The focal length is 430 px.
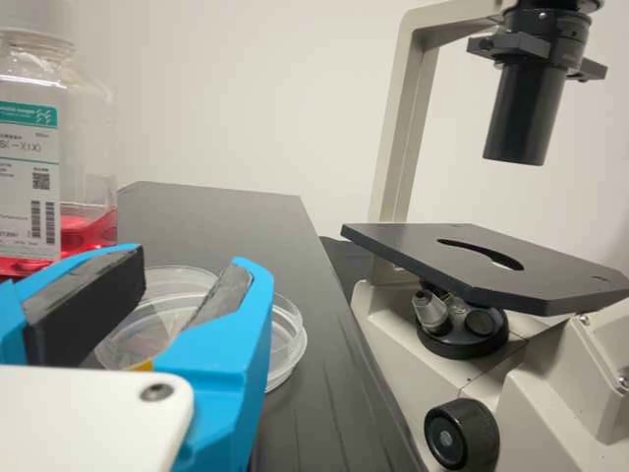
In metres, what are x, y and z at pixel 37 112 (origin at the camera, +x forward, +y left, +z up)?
(0.256, 0.164, 0.073)

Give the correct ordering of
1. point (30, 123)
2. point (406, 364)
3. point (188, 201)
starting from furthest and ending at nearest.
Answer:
point (188, 201), point (406, 364), point (30, 123)

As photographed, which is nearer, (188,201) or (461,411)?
(461,411)

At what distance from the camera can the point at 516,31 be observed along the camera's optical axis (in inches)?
13.37

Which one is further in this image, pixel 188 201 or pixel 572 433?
pixel 188 201

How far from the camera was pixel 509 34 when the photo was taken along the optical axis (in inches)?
12.52

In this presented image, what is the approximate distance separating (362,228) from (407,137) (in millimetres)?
138

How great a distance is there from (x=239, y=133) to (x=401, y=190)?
52.6 centimetres

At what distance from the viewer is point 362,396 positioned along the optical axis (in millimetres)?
193

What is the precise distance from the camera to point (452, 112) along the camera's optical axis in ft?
3.030

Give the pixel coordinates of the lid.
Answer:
(162,320)

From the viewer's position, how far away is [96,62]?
34.80 inches

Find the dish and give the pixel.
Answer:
(285,339)

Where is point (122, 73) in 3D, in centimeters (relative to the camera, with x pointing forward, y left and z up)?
(88.9, 39.7, 33.3)

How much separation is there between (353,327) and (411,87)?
32.2 centimetres

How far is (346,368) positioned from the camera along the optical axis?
0.216m

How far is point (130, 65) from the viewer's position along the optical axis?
886 mm

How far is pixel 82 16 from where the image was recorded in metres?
0.859

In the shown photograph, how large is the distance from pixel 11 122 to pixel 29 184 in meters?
0.037
